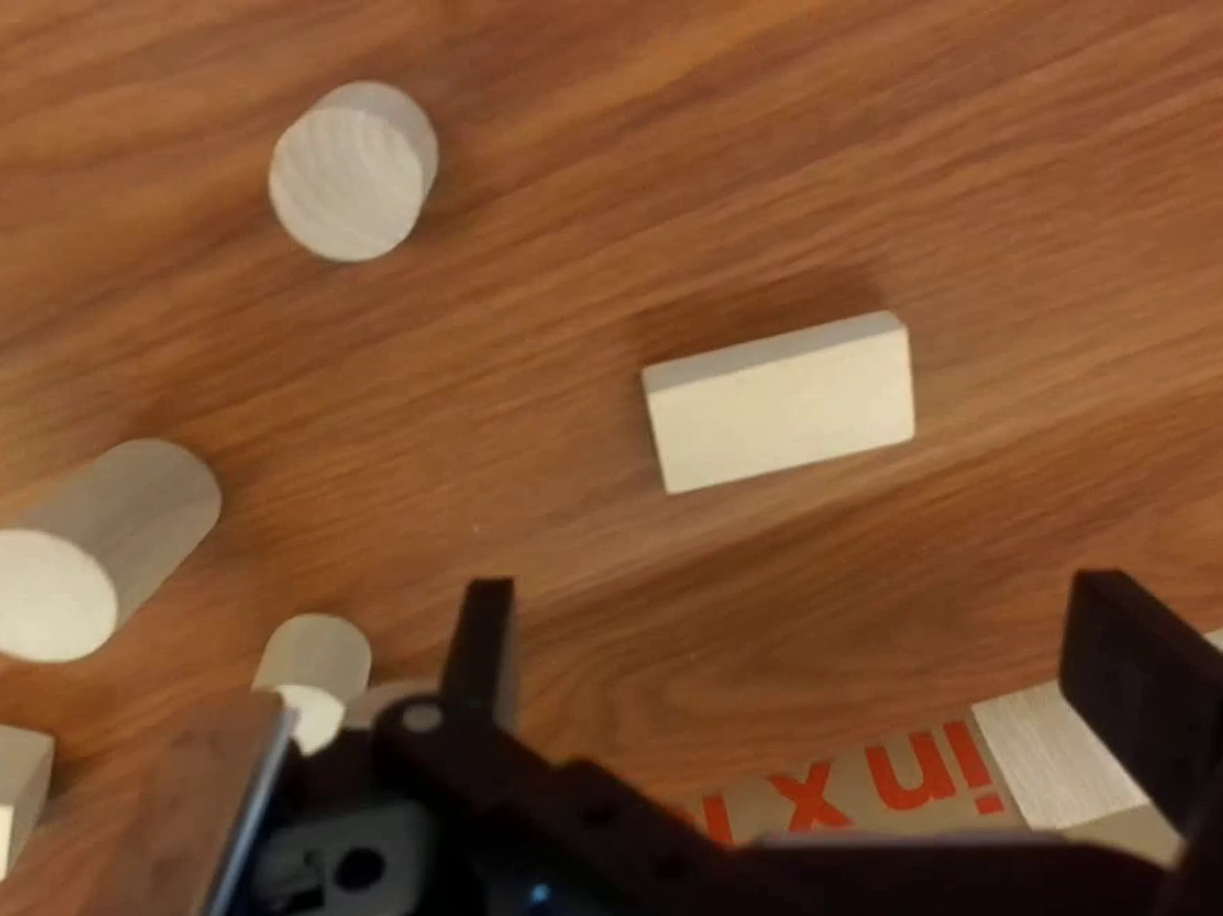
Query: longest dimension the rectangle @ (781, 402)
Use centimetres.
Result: Roughly 6.1cm at its longest.
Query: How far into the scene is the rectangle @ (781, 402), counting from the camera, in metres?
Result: 0.237m, roughly.
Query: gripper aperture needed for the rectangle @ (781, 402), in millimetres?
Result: The rectangle @ (781, 402): about 31mm.
